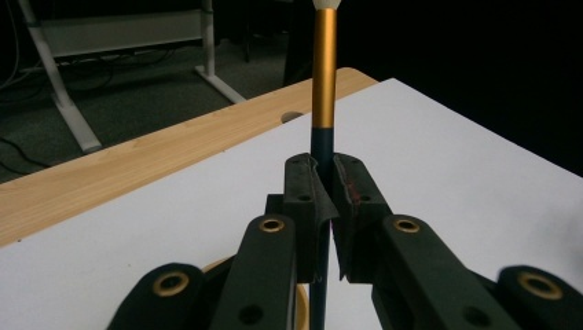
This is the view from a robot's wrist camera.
Q1. Depth estimate for the spot at pixel 469,123, please. A rough figure will do. Write numbers in words.
A1. Fifty centimetres.

Q2. Camera distance of the spot at pixel 206,202? A rough figure will do. Write numbers in words.
A2. Thirty centimetres.

Q3. Is the spot at pixel 282,132 nearer to the camera than the spot at pixel 195,106, or the other way round?
A3. The spot at pixel 282,132.

Q4. i need the depth for the spot at pixel 26,131
A rough figure will do. Write numbers in words.
A4. One hundred thirty-one centimetres.

Q5. How much farther into the scene does the spot at pixel 154,102 lie than the spot at pixel 90,127? A rough figure will do. Write numbers in words.
A5. Twenty-one centimetres.

